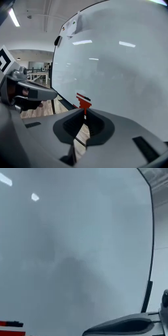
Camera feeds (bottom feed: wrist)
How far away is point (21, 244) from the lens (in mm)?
205

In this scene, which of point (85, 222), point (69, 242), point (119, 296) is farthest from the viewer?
point (119, 296)

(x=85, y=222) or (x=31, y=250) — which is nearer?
(x=31, y=250)

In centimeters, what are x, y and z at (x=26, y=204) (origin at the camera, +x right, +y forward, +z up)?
(-10.2, 21.7, 9.6)

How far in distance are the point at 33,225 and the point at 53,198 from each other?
82mm

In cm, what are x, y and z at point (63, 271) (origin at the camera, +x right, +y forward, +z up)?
(-4.3, 27.0, -4.3)

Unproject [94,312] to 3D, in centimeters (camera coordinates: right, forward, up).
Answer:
(3.9, 34.6, -16.9)

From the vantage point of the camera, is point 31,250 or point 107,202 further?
point 107,202

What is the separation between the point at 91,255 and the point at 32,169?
24.5 cm

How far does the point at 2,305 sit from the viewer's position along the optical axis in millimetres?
169

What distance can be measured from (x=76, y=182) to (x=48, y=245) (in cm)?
19.1

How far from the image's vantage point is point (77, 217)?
1.017 ft

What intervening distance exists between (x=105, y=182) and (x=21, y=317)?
0.460 meters

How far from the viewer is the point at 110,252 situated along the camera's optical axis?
399mm

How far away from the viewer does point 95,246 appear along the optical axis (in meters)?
0.350

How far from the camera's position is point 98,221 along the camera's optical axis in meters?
0.364

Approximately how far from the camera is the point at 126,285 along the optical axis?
47.6 centimetres

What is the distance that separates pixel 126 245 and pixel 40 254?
1.111 feet

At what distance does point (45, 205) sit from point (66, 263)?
0.436 ft

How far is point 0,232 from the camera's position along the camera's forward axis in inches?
7.00

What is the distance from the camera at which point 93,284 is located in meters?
0.340

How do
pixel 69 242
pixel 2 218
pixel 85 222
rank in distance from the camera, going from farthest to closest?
pixel 85 222, pixel 69 242, pixel 2 218

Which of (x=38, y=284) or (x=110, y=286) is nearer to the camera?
(x=38, y=284)
